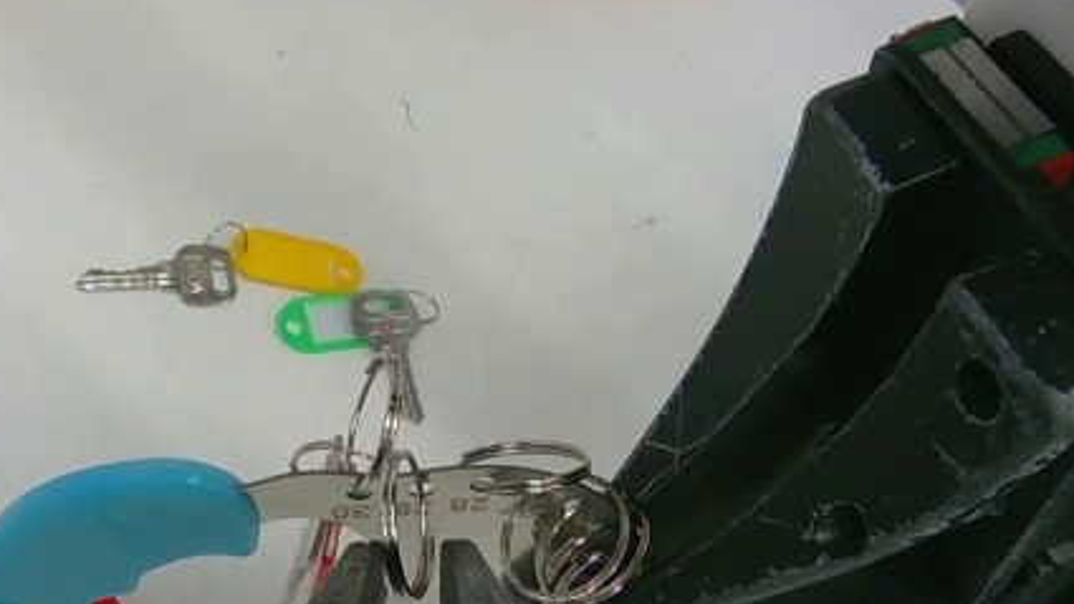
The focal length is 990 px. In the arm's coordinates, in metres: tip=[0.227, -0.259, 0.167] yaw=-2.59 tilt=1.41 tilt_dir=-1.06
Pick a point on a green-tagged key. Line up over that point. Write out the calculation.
Green-tagged key: pixel (360, 327)
Going straight down, the gripper lands at: (405, 565)
Gap right in the image ≈ 0.018 m (measured parallel to the ground, though from here the point appears left of the landing spot)
Gap up in the image ≈ 0.150 m
Image right, in the arm's axes = (cos(yaw), sin(yaw)) = (cos(-2.59), sin(-2.59)) = (-0.852, -0.524)
Image up, in the arm's axes = (-sin(yaw), cos(yaw)) = (0.524, -0.852)
Move = gap right × image right + gap up × image up = 0.018 × (-0.852, -0.524) + 0.150 × (0.524, -0.852) = (0.063, -0.137) m
New position = tip + move = (0.227, -0.259) + (0.063, -0.137) = (0.290, -0.396) m
Distance to move = √(0.063² + (-0.137)²) = 0.151 m
Lined up already (within 0.02 m)? 0.151 ≥ 0.02, so no
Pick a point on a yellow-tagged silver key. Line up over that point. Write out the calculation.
Yellow-tagged silver key: pixel (233, 264)
Going straight down, the gripper lands at: (405, 565)
Gap right in the image ≈ -0.028 m
Gap up in the image ≈ 0.169 m
Image right, in the arm's axes = (cos(yaw), sin(yaw)) = (cos(-2.59), sin(-2.59)) = (-0.852, -0.524)
Image up, in the arm's axes = (-sin(yaw), cos(yaw)) = (0.524, -0.852)
Move = gap right × image right + gap up × image up = -0.028 × (-0.852, -0.524) + 0.169 × (0.524, -0.852) = (0.112, -0.129) m
New position = tip + move = (0.227, -0.259) + (0.112, -0.129) = (0.339, -0.388) m
Distance to move = √(0.112² + (-0.129)²) = 0.171 m
Lined up already (within 0.02 m)? 0.171 ≥ 0.02, so no
